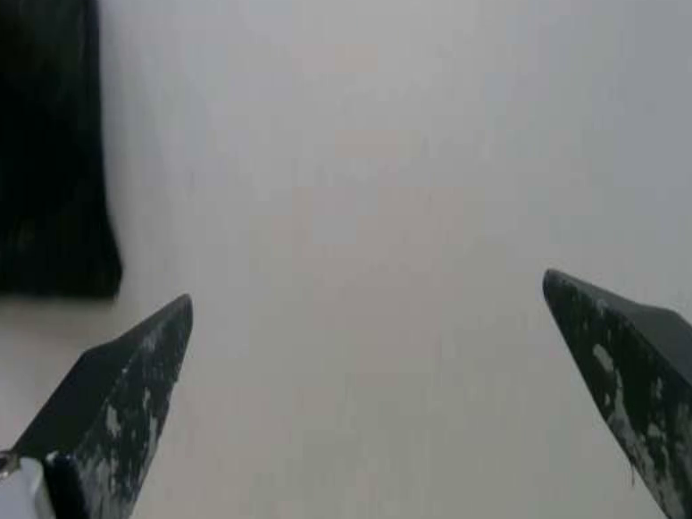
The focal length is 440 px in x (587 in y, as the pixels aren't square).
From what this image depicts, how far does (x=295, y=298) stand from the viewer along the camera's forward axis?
0.441m

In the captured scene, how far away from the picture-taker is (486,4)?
39.8cm

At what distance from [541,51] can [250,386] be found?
38.1cm

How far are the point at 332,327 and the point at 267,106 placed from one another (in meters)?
0.177

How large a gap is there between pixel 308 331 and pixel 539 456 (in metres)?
0.298

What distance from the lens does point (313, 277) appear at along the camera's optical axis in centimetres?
43.8

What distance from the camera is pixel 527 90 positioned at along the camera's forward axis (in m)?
0.419

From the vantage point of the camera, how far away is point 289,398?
466 mm

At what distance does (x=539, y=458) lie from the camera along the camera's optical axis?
20.36 inches

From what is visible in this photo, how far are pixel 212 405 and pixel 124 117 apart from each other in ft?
0.764

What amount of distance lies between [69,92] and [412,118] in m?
0.289

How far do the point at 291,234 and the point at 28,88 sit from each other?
0.755 feet

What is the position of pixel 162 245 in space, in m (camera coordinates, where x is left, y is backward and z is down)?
(0.176, -0.414, -0.010)

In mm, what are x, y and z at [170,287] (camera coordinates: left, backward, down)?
(173, -424, 20)

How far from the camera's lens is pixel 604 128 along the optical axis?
0.436 m

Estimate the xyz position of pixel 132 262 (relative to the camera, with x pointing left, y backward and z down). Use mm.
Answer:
(207, -415, 2)

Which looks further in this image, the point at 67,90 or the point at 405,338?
the point at 405,338

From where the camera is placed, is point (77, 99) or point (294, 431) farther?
point (294, 431)

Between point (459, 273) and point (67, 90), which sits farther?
point (459, 273)

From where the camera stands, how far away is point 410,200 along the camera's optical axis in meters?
0.431

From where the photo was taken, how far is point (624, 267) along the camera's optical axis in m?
0.473
